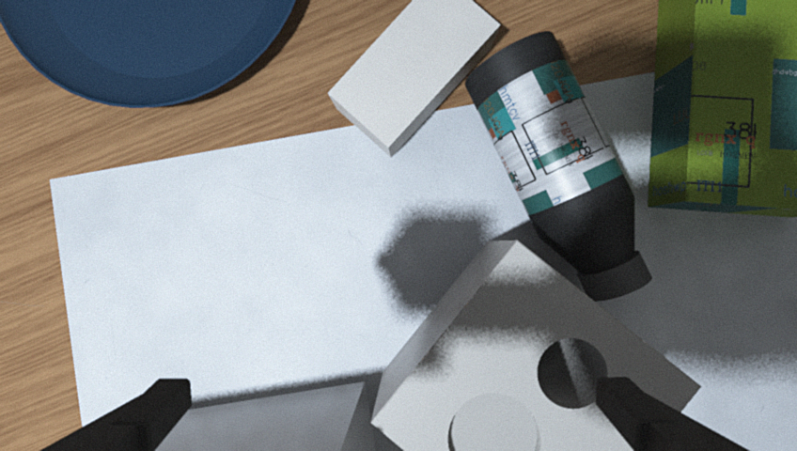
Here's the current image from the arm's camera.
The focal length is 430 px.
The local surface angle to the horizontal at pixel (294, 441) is 90°.
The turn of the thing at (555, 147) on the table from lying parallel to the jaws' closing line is 65°.
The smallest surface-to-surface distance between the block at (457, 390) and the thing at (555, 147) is 0.6 centimeters.
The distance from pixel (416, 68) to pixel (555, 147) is 7.8 centimeters.
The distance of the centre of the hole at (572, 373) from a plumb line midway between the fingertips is 6.6 centimeters.
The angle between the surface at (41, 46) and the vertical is 60°.
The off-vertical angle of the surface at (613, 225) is 66°.
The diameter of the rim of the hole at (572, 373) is 2.7 centimeters.
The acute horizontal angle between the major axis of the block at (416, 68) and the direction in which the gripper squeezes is 48°.
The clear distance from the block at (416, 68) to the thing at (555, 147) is 0.6 centimeters.
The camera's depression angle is 87°.
